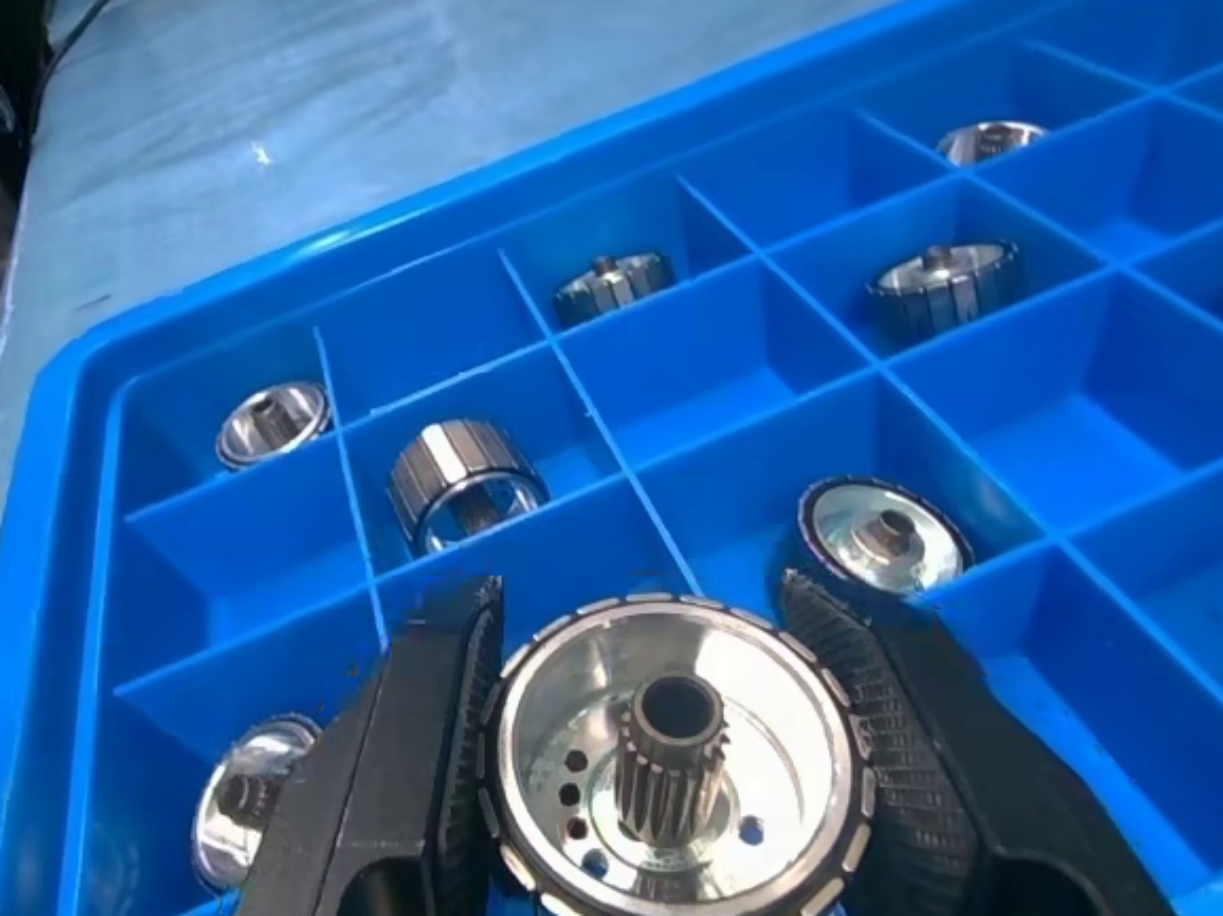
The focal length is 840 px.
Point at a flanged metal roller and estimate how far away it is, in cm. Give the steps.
Pixel: (680, 792)
Edges: (483, 804), (872, 804)
Apparent size = 872 - 483 = 389 px
True size: about 3.4 cm
Depth = focal length * true size / apparent size = 840 * 3.4 / 389 = 7.3 cm
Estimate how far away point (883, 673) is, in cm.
7.7
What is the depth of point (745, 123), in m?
0.22
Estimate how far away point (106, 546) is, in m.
0.17
